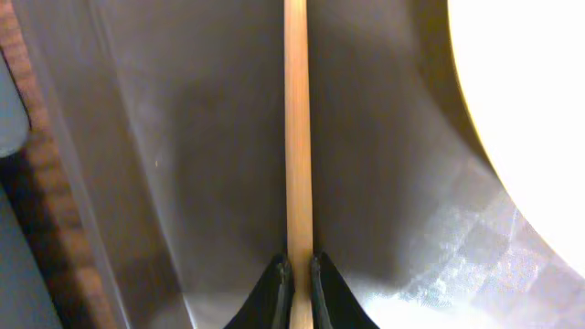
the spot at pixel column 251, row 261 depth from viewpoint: 9.8 centimeters
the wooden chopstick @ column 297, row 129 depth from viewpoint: 8.9 centimeters
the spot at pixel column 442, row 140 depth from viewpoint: 8.8 centimeters
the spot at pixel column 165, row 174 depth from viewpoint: 9.9 centimeters
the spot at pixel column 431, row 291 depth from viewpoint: 9.3 centimeters
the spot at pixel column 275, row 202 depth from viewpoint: 9.5 centimeters
